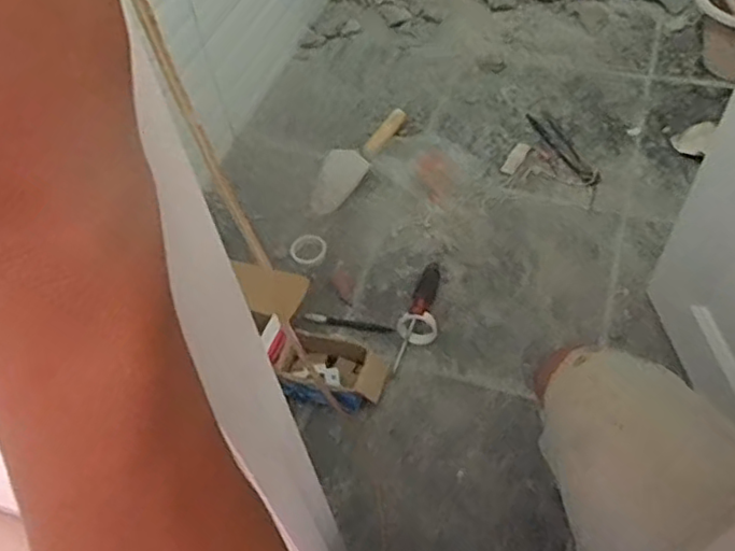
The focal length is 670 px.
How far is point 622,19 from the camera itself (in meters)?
1.495

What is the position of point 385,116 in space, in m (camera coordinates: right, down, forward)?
(0.037, -0.324, 1.375)

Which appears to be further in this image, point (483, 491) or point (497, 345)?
point (497, 345)

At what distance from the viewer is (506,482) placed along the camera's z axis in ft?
2.988

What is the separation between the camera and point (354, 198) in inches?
48.74

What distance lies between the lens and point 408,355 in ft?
3.382

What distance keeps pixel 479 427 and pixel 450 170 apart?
0.518m

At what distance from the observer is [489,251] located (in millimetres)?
1142

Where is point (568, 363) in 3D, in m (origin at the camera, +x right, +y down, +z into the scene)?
(0.216, 0.094, 0.724)

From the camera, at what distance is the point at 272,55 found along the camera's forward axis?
1.457 meters

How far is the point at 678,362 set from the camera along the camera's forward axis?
0.966 metres

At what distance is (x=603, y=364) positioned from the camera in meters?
0.706

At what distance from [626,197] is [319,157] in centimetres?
57.8

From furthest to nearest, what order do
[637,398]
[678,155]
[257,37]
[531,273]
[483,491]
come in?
[257,37] > [678,155] > [531,273] > [483,491] > [637,398]

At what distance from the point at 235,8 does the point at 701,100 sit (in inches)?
36.75

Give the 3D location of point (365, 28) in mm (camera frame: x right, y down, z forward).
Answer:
(-5, -569, 1553)

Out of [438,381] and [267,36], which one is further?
[267,36]

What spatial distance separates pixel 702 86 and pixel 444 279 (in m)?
0.701

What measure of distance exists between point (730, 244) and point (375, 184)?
2.046 ft

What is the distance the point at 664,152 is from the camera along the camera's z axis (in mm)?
1239

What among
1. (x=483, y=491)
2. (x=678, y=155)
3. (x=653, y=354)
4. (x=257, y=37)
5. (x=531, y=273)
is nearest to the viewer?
(x=483, y=491)

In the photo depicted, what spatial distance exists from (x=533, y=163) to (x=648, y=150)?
0.214 m
